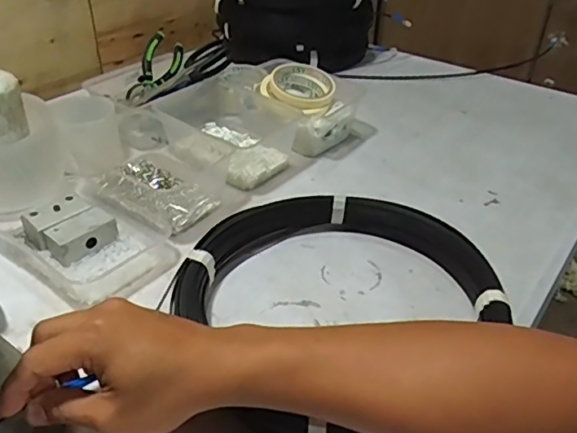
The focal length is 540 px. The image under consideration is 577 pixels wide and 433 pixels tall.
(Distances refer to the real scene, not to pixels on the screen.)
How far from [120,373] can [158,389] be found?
0.025m

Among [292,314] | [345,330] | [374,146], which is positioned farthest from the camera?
[374,146]

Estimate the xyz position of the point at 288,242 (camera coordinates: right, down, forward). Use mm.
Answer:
(0, 28, 577)

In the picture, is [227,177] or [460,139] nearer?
[227,177]

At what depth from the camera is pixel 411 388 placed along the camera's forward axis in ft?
1.047

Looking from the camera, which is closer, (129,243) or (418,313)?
(418,313)

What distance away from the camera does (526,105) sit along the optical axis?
0.882 metres

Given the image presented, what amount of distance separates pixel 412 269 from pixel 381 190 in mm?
154

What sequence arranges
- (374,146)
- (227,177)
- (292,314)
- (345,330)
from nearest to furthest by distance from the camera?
1. (345,330)
2. (292,314)
3. (227,177)
4. (374,146)

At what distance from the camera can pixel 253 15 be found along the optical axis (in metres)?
0.907

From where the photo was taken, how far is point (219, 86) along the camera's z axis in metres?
0.758

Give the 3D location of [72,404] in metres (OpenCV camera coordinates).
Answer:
(-0.134, 0.117, 0.334)

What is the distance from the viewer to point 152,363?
327 mm

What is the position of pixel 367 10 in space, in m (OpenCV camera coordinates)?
(0.139, -0.366, 0.954)

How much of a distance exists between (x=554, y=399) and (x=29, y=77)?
3.032ft

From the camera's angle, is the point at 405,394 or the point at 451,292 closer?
the point at 405,394

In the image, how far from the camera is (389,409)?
319mm

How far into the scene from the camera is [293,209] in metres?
0.578

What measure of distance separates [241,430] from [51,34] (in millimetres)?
811

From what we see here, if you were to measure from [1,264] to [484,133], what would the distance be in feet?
2.174

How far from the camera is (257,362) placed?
336 millimetres

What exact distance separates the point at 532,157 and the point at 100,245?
0.563m

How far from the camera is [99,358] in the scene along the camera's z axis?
32.0 cm
